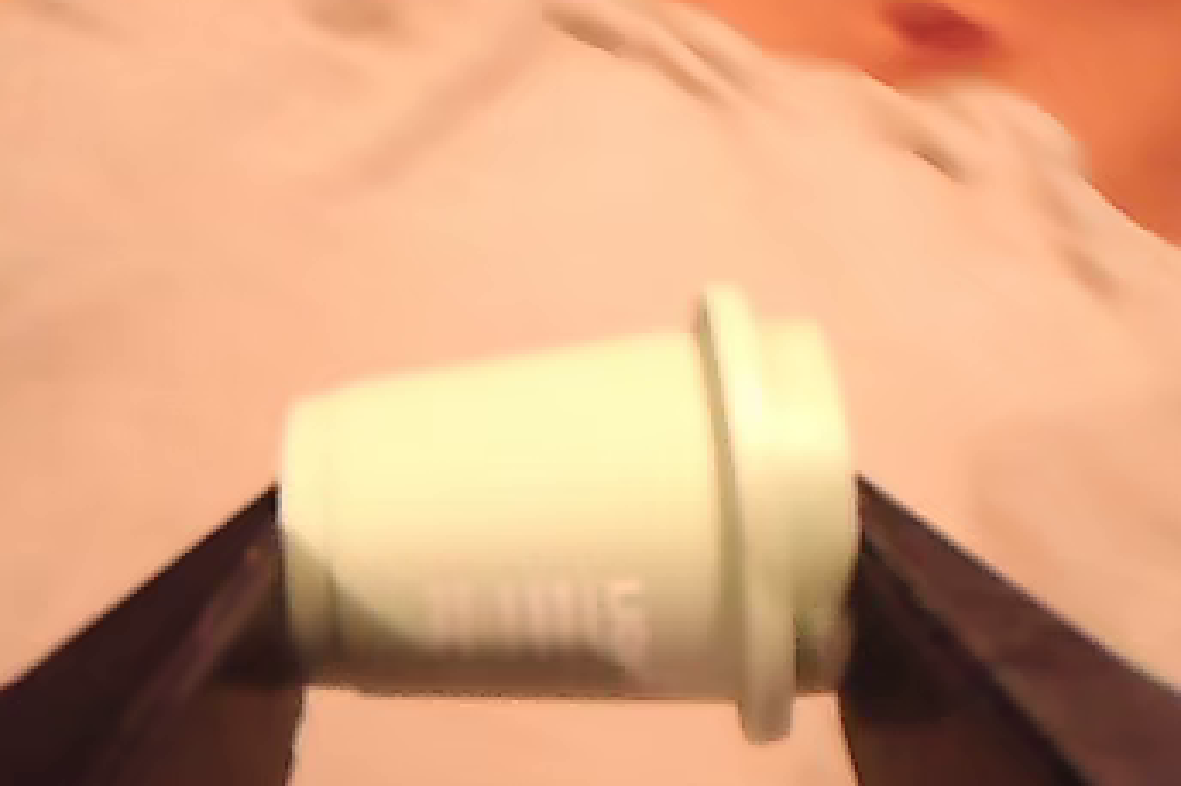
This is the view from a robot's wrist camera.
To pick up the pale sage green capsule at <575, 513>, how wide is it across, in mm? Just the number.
26
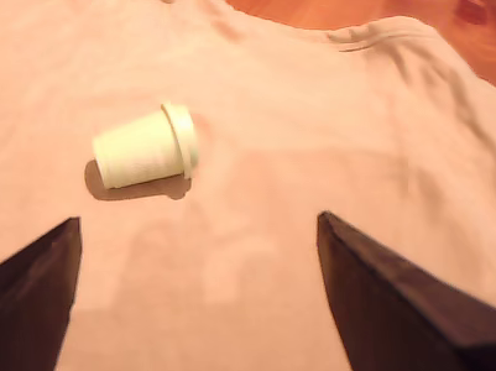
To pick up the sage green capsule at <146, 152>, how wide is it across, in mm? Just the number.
28
